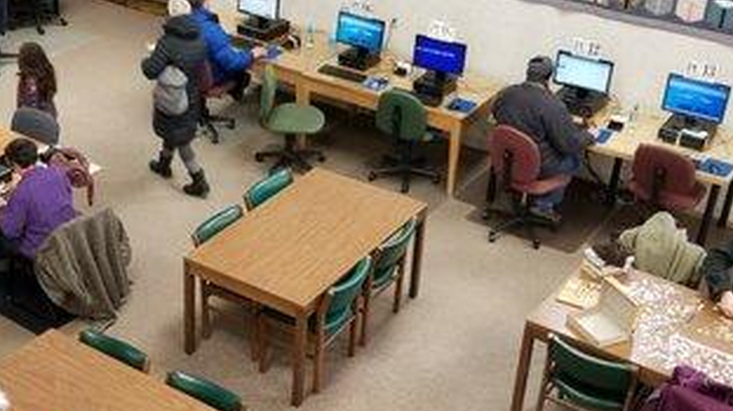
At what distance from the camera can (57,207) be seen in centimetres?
640

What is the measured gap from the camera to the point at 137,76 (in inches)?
402

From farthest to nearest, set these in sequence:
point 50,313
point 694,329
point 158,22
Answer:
point 158,22 → point 50,313 → point 694,329

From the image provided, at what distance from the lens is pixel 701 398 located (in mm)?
5049

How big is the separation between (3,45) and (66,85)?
134 cm

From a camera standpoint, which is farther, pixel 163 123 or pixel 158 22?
pixel 158 22

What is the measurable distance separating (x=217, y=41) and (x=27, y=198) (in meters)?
2.89

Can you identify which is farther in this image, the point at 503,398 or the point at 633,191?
the point at 633,191

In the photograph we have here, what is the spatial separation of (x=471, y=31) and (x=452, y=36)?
0.61 feet

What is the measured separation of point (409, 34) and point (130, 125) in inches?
96.8

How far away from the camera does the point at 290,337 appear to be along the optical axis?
6.52 m

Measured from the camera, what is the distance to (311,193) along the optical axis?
6.79 m

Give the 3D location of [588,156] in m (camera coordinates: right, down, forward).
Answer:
(1.74, -0.38, 8.84)

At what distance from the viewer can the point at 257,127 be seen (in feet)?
31.1

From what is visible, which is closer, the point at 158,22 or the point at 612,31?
the point at 612,31

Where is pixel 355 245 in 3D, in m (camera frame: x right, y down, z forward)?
(-0.06, 0.23, 6.28)

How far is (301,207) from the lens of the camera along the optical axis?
6.63 meters

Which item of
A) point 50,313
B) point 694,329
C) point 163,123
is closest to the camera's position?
point 694,329

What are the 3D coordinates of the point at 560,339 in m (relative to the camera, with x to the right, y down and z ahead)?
(0.98, 0.68, 5.64)

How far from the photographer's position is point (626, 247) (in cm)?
630

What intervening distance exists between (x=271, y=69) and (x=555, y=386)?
3.99 meters

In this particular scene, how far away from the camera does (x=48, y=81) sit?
25.5 feet

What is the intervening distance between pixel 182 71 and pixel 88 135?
4.99ft
